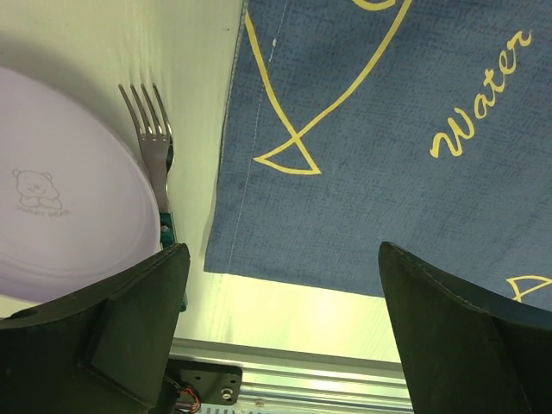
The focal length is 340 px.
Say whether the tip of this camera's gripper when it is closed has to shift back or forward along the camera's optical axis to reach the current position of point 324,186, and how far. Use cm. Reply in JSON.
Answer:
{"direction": "forward", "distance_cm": 10.0}

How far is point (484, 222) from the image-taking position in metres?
0.27

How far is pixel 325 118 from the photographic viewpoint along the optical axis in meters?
0.22

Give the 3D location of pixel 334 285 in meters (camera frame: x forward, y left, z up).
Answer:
(0.307, -0.049, -0.071)

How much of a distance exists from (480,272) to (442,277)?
24.1cm

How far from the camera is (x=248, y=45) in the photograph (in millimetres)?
196

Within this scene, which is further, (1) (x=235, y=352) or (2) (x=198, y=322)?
(1) (x=235, y=352)

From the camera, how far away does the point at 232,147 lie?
233 millimetres

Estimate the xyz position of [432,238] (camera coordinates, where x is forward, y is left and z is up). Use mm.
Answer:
(276, -125, -25)

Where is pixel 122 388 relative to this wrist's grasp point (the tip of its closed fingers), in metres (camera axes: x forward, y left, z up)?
(-0.059, 0.043, -0.030)

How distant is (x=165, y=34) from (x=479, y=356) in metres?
0.21

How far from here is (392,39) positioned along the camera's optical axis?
194mm

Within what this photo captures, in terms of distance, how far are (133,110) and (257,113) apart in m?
0.08

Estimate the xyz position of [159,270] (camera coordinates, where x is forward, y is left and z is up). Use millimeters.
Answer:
(116, 41, -22)

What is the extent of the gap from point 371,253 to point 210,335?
0.19 m

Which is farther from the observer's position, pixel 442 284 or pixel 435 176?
pixel 435 176

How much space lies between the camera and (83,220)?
0.27m

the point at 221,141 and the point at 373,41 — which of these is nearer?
the point at 373,41

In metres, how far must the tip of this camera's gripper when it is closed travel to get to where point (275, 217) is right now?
0.12

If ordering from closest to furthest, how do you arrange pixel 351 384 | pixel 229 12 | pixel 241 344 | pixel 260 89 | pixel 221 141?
pixel 229 12 < pixel 260 89 < pixel 221 141 < pixel 241 344 < pixel 351 384

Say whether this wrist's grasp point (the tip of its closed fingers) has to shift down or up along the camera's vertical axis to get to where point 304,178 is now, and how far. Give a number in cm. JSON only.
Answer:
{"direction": "up", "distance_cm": 4.0}

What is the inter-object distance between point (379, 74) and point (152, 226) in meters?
0.19

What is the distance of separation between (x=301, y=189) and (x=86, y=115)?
15.3cm

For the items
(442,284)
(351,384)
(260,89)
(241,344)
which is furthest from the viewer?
(351,384)

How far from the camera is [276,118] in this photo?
0.22 meters

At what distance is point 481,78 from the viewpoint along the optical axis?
205mm

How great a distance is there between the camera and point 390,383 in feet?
1.33
